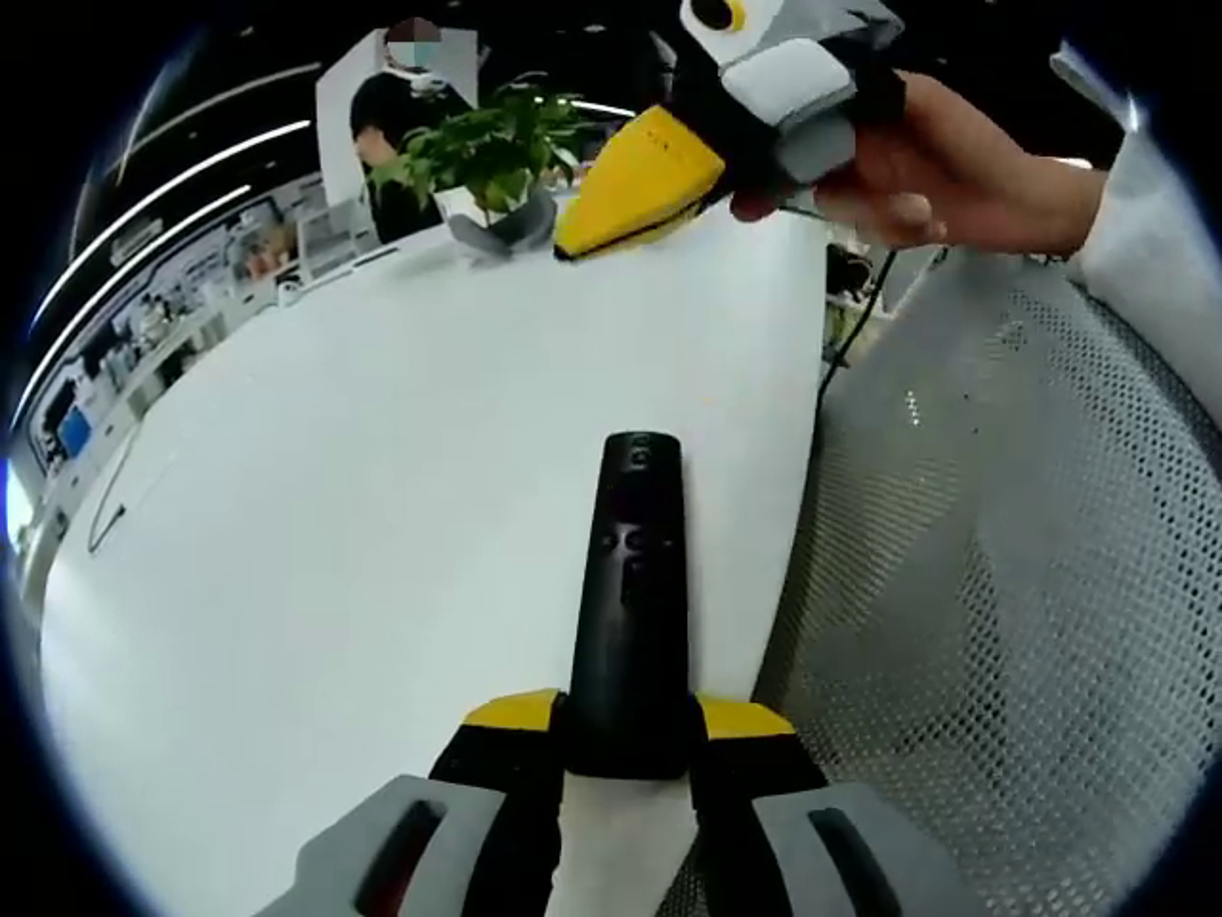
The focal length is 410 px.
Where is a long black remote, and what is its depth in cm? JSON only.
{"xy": [625, 711], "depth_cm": 9.8}
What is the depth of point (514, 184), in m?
0.47
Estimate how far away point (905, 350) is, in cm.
17.2
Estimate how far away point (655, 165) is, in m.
0.08
